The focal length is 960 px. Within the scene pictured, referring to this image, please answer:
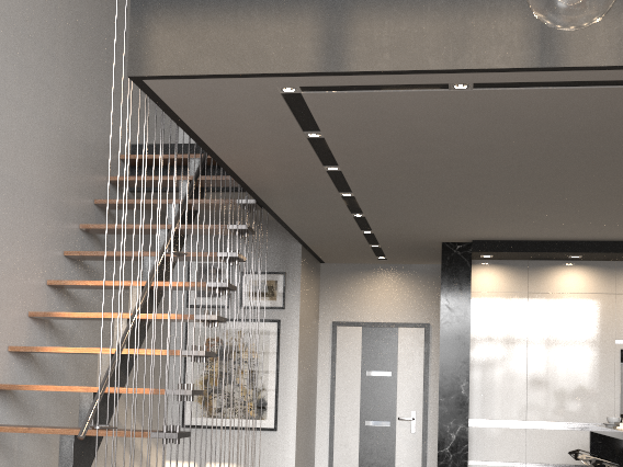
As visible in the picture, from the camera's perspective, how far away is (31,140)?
5.90m

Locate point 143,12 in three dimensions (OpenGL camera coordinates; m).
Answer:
(-0.71, 0.93, -4.17)

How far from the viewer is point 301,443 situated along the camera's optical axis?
863 cm

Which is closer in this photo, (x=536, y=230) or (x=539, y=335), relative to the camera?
(x=536, y=230)

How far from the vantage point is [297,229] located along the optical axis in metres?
7.83

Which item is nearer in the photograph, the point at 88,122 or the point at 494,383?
the point at 88,122

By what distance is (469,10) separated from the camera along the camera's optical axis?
156 inches

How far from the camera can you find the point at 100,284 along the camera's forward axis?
6.01 metres

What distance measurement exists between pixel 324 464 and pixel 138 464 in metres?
2.33

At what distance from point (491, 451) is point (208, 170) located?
341 cm

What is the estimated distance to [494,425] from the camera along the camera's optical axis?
8252mm

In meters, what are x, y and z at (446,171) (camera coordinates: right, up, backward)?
(0.79, 0.36, -5.67)

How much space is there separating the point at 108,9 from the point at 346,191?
2.36 meters

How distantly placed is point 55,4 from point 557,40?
3616 millimetres

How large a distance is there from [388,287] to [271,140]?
4.77 meters

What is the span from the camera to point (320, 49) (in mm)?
4029

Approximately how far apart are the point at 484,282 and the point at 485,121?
13.1 feet

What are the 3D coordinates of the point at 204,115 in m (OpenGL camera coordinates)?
(-0.51, 0.56, -4.68)

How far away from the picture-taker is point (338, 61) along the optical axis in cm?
401

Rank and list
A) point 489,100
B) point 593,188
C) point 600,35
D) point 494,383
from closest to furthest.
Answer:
1. point 600,35
2. point 489,100
3. point 593,188
4. point 494,383

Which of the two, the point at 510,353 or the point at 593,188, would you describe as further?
the point at 510,353

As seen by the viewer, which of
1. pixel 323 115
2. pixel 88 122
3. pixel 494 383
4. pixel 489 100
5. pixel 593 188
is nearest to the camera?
pixel 489 100

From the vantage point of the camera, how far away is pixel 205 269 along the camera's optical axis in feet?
28.6
